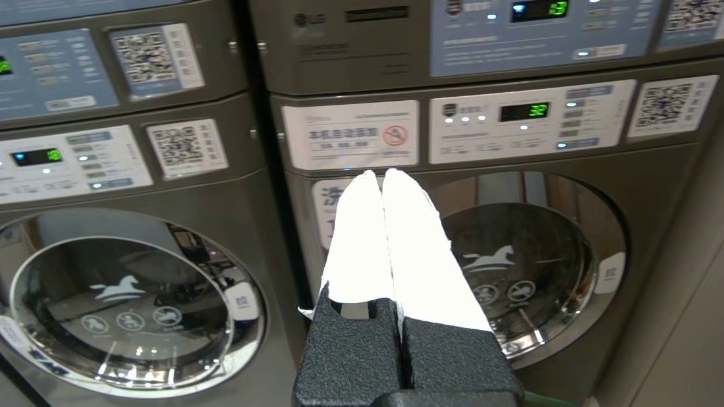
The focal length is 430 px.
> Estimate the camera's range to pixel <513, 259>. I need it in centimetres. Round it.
approximately 80 centimetres
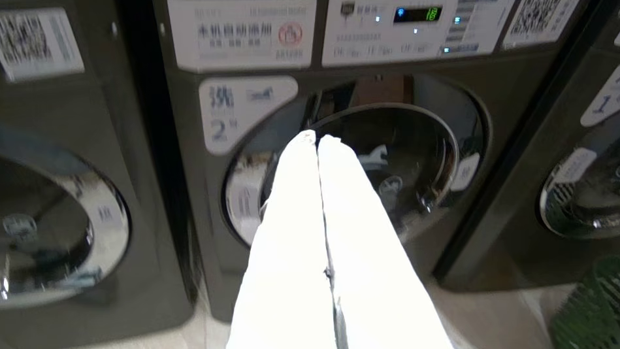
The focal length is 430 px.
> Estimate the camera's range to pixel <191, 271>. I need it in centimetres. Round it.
approximately 113 centimetres
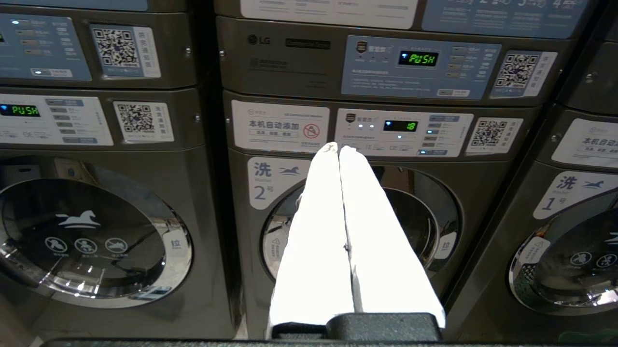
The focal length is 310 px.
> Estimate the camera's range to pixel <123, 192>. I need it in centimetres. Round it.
approximately 74 centimetres
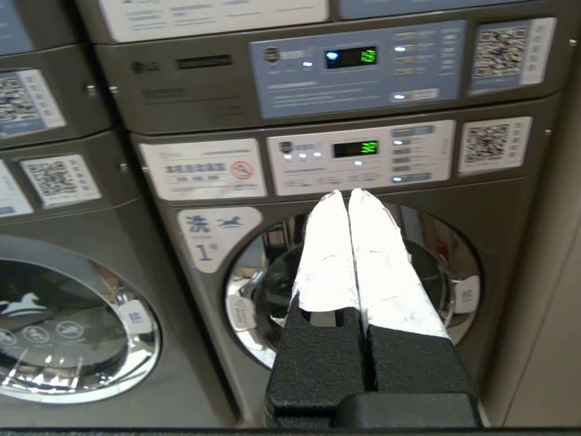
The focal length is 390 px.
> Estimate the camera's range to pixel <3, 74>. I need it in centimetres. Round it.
approximately 58 centimetres
